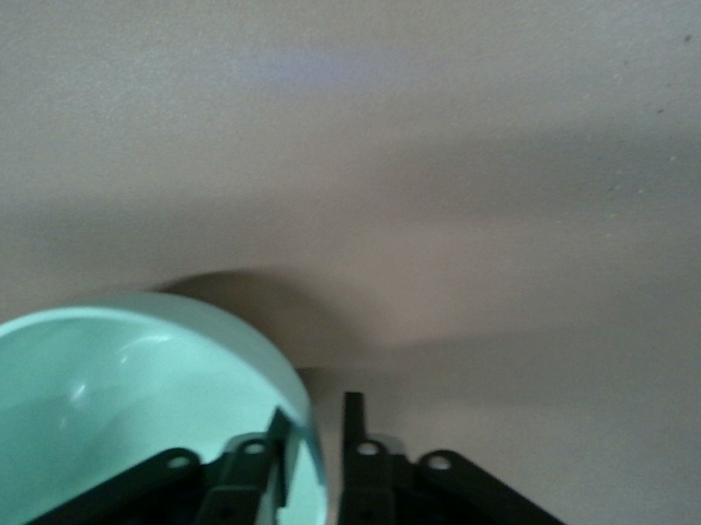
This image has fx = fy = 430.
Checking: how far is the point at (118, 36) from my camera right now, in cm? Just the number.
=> 14.9
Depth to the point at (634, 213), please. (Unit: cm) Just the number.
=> 15.8
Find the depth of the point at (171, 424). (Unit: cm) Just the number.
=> 20.0
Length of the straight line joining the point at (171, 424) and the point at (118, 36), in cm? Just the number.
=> 16.6
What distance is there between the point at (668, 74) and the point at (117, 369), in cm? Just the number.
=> 24.2
